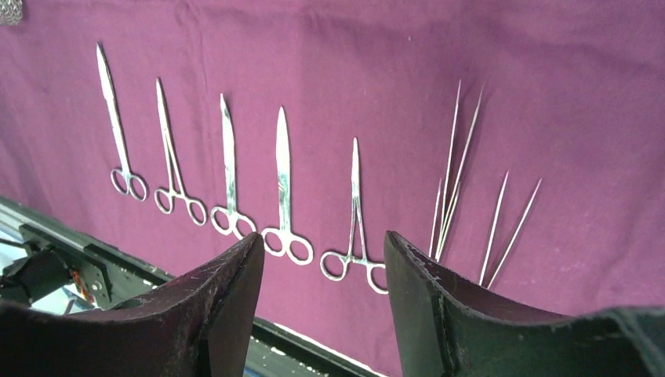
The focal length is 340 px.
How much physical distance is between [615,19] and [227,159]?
0.263m

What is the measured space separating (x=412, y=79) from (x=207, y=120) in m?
0.172

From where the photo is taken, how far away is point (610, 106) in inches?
6.45

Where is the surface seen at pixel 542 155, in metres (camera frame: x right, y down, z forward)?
(0.116, -0.019, 0.186)

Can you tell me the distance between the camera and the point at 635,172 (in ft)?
0.558

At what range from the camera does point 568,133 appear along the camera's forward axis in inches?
6.93

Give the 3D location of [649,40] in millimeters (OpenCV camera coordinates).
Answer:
(140, -67, 149)

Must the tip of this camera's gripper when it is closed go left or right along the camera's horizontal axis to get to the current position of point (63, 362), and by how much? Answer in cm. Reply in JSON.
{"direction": "left", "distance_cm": 2.9}

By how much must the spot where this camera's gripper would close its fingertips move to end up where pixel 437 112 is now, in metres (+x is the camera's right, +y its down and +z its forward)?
(0.066, -0.067, 0.052)

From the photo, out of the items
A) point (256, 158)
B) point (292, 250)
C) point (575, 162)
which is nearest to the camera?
point (575, 162)

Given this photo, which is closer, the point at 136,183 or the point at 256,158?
the point at 256,158

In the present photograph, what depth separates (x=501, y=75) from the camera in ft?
0.586

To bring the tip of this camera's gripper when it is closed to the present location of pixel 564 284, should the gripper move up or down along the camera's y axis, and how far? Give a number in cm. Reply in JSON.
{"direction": "down", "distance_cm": 3.8}

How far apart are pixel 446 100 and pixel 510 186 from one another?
6.4 centimetres

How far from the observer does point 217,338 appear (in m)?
0.085

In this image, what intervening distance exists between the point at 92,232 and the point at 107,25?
28.6cm

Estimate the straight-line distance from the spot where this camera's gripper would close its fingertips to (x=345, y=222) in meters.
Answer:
0.115

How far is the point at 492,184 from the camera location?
204mm

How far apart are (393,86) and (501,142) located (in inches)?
2.77

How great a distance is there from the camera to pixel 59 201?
17.84 inches

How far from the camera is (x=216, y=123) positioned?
27.8cm

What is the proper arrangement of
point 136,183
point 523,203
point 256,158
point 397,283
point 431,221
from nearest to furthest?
point 397,283, point 523,203, point 431,221, point 256,158, point 136,183

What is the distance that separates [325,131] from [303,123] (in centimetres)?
1.9

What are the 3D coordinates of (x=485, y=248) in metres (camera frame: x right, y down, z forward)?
(0.100, 0.038, 0.222)

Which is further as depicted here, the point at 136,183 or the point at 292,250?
the point at 136,183

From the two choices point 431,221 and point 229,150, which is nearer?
point 431,221

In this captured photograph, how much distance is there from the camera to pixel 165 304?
0.234 feet
